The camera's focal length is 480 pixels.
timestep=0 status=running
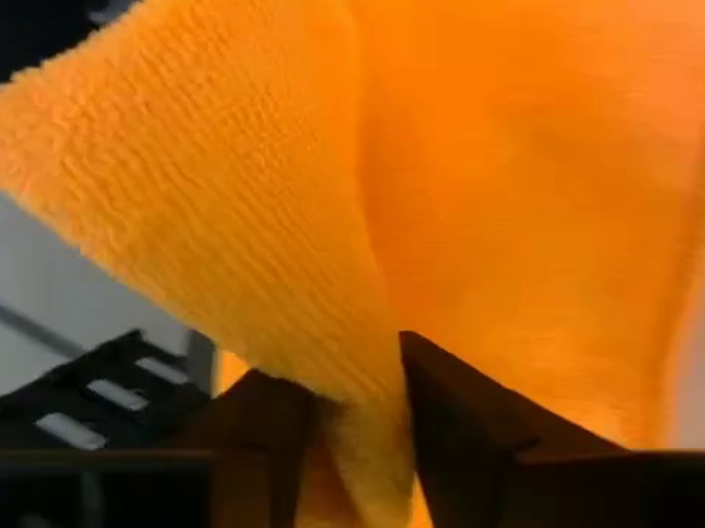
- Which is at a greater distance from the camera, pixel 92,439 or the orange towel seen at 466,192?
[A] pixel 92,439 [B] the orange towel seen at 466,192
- [A] pixel 92,439
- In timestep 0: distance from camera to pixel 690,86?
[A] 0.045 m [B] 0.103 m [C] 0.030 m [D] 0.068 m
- [B] 0.103 m
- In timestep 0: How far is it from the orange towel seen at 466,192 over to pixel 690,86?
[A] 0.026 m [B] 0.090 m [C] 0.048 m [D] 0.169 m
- [C] 0.048 m
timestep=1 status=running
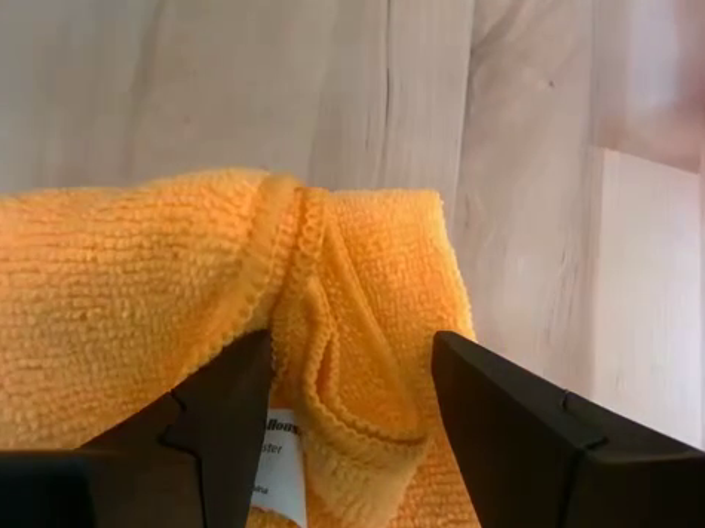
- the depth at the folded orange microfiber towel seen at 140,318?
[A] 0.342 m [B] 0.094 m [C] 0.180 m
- [B] 0.094 m
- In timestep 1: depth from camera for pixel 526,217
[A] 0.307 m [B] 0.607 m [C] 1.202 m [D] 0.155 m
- [D] 0.155 m
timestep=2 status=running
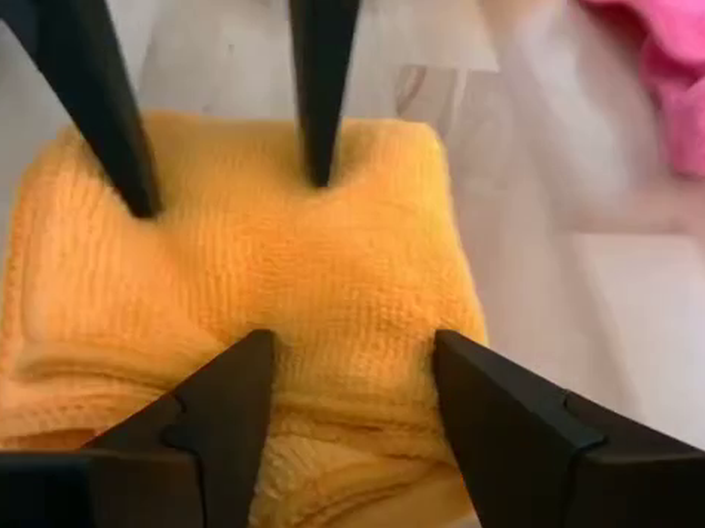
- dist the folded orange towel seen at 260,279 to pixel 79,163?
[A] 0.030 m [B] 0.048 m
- [B] 0.048 m
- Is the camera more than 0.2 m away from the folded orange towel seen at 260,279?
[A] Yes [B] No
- [B] No
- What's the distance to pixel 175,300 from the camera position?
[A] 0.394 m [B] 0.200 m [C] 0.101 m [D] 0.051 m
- [C] 0.101 m
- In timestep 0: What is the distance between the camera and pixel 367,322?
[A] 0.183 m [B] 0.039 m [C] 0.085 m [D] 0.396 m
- [C] 0.085 m
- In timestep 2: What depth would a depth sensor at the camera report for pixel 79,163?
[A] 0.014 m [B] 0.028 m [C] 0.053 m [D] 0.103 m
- [D] 0.103 m
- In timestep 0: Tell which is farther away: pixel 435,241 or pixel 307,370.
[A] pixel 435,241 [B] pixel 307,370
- [A] pixel 435,241
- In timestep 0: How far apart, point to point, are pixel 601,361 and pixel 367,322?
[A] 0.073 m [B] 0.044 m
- [A] 0.073 m
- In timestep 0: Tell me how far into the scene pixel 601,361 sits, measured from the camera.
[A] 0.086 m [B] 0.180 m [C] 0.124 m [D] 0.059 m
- [C] 0.124 m
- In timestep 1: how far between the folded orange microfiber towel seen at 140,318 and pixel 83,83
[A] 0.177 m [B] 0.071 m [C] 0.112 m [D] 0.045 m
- [B] 0.071 m
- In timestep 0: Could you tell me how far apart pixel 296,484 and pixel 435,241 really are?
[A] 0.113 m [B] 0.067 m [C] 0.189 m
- [B] 0.067 m
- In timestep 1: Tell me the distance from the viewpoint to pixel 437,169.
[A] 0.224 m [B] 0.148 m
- [B] 0.148 m
